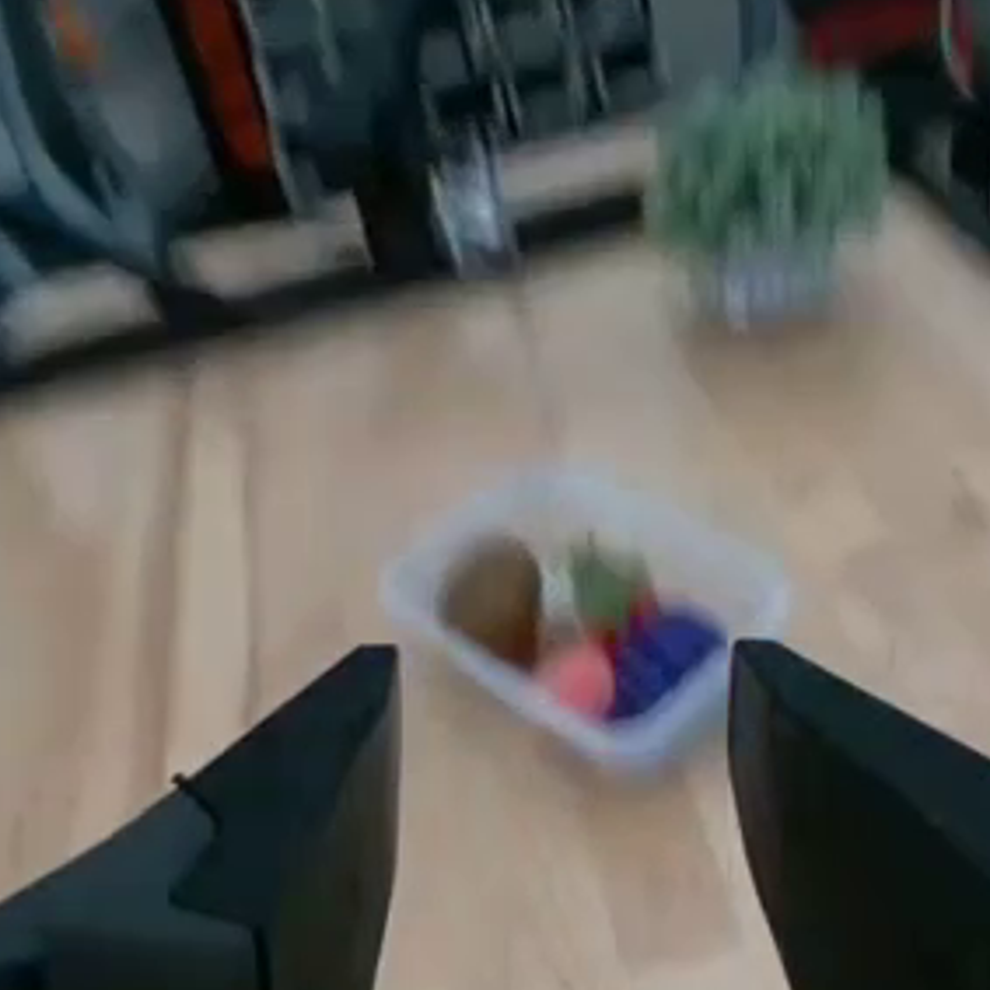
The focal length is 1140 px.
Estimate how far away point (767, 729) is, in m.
0.09
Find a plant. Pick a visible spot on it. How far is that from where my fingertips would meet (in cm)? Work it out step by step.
Where the fingertips would meet: at (561, 690), depth ≈ 10.9 cm
Plant: at (771, 187), depth ≈ 64.9 cm
Forward = object depth - fingertip depth = 64.9 - 10.9 = 54.0 cm
Right of the fingertips ≈ 17.3 cm
Down from the fingertips ≈ -19.7 cm
Distance = sqrt(forward^2 + right^2 + down^2) = sqrt(54.0^2 + 17.3^2 + (-19.7)^2) = 60.0 cm
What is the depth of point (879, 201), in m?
0.68
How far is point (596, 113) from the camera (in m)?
2.47
